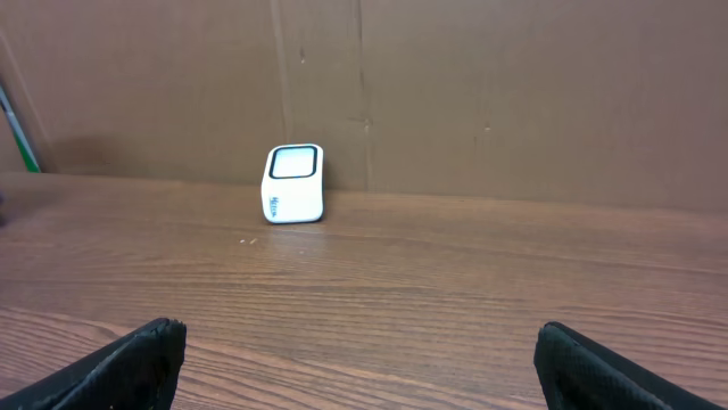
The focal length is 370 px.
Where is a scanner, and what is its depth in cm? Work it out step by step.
Pixel: (295, 181)
Opposite edges: (260, 184), (323, 183)
Span in the image = sqrt((323 - 260)^2 + (184 - 183)^2) = 63 px
Physical span ≈ 9.2 cm
Depth = focal length * physical span / span in the image = 370 * 9.2 / 63 = 54.0 cm
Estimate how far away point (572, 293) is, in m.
0.384
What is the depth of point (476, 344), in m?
0.328
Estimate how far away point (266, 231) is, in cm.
53.8
